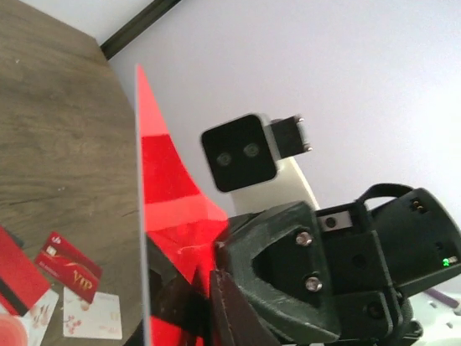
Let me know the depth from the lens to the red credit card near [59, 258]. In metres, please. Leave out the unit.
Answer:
0.384
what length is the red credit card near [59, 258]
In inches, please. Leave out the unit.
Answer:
3.3
